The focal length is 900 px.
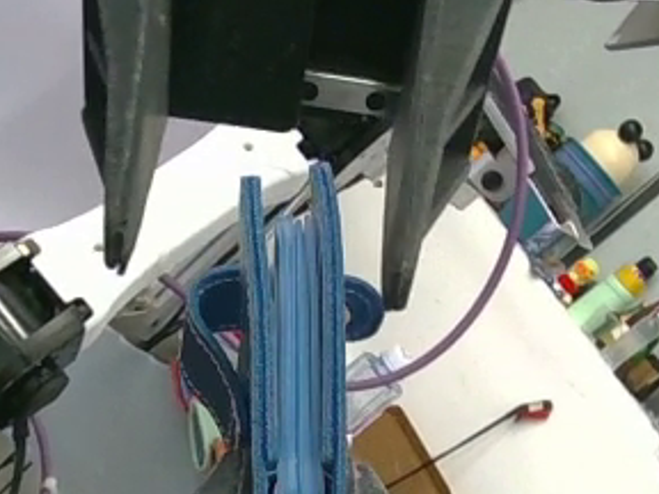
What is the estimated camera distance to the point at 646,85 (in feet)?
10.29

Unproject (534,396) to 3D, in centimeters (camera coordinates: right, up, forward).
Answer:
(59.6, -43.8, 258.9)

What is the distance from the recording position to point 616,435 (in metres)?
2.40

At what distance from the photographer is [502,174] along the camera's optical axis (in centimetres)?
98.8

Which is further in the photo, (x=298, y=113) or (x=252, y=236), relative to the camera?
(x=298, y=113)

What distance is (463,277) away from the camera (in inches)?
116.14

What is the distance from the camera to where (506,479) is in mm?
2501

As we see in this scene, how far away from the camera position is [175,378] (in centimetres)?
87.7

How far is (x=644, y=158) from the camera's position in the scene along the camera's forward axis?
2988mm

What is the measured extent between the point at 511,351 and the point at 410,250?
2.58m

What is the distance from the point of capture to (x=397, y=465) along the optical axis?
105.98 inches

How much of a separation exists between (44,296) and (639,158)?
276.3cm

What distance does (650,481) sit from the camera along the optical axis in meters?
2.29

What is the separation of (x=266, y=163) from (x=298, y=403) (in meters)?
0.47

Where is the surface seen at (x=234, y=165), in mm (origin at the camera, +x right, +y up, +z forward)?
(-60, 49, 571)

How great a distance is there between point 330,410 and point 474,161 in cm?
89.7

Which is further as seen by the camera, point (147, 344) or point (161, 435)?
point (147, 344)

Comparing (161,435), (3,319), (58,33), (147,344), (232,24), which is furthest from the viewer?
(147,344)

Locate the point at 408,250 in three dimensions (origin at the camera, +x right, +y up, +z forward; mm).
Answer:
(17, -1, 199)

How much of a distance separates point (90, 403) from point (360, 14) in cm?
55.7

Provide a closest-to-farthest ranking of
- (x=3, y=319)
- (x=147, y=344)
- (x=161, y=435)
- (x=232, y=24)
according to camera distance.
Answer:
(x=232, y=24) → (x=3, y=319) → (x=161, y=435) → (x=147, y=344)

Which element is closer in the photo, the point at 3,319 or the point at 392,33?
the point at 392,33

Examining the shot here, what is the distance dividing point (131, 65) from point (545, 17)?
3.49 meters
